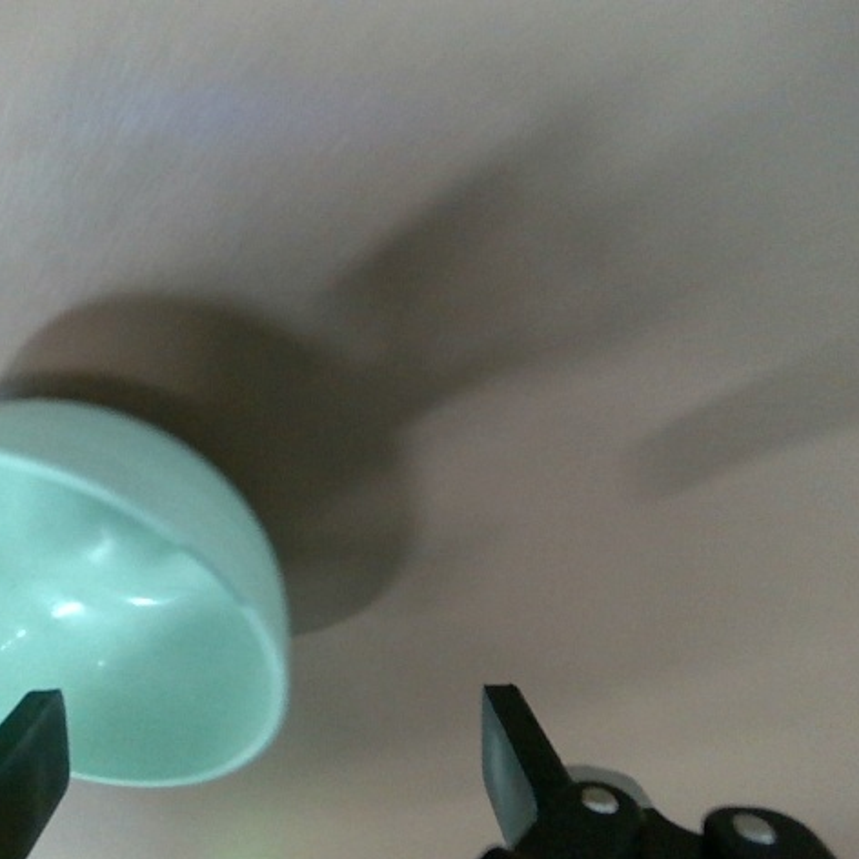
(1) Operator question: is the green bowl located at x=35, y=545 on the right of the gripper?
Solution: No.
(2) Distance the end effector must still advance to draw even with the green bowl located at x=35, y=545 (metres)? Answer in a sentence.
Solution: The forward distance from the fingertips along the tool axis to the green bowl located at x=35, y=545 is 0.079 m.
